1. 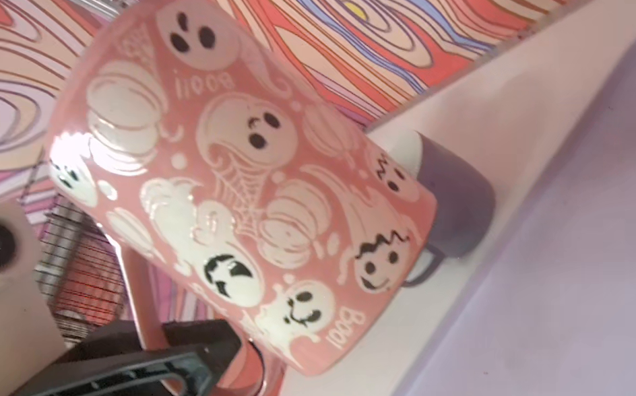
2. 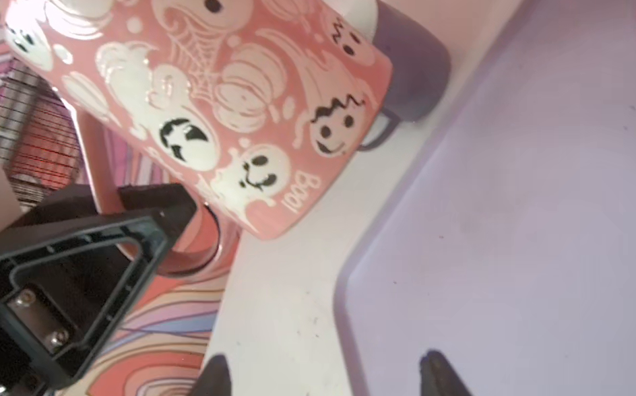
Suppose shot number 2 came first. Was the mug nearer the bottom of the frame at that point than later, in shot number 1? no
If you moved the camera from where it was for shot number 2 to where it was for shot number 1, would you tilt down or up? up
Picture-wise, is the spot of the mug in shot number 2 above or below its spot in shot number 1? above
